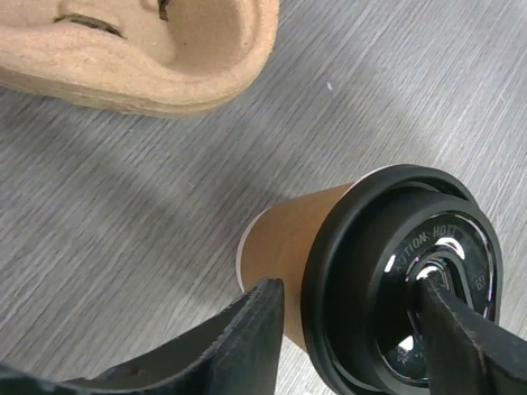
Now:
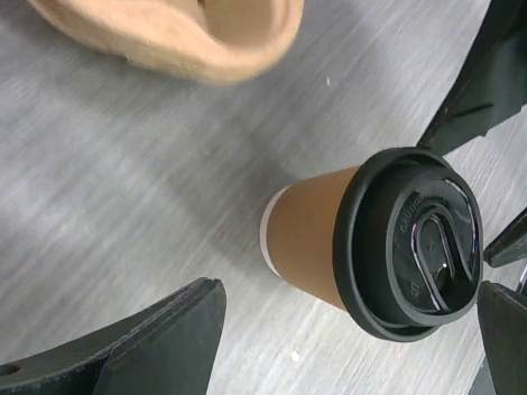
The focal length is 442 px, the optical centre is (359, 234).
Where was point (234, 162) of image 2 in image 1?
[224, 191]
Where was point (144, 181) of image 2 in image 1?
[119, 225]
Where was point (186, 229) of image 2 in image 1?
[173, 273]
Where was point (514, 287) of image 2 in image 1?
out of view
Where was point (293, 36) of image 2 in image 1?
[268, 50]
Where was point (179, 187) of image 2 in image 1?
[162, 228]
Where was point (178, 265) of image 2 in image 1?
[167, 314]
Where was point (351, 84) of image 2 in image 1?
[358, 86]
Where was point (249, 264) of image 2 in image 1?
hidden
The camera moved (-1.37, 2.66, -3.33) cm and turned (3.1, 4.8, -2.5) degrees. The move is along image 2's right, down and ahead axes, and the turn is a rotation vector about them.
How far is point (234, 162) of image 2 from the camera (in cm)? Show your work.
Match in image 1: (224, 191)
Lens distortion: small
With the camera's turn undone = (224, 191) rotated by (-3.1, -4.8, 2.5) degrees = (185, 207)
Shift in x = 185 - 234 = -49 px
Pixels from centre = 185 - 359 = -174 px
Depth = (focal length · move right - pixels from centre · move ahead) / shift = (442 · (-1.37) - (-174) · (-3.33)) / (-49) = (-605.54 - 579.42) / (-49) = -1184.96 / (-49) = 24.2 cm
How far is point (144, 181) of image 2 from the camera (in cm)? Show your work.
Match in image 1: (119, 225)
Lens distortion: small
With the camera's turn undone = (119, 225) rotated by (-3.1, -4.8, 2.5) degrees = (69, 237)
Shift in x = 69 - 144 = -75 px
Pixels from centre = 69 - 359 = -290 px
Depth = (focal length · move right - pixels from centre · move ahead) / shift = (442 · (-1.37) - (-290) · (-3.33)) / (-75) = (-605.54 - 965.7) / (-75) = -1571.24 / (-75) = 20.9 cm
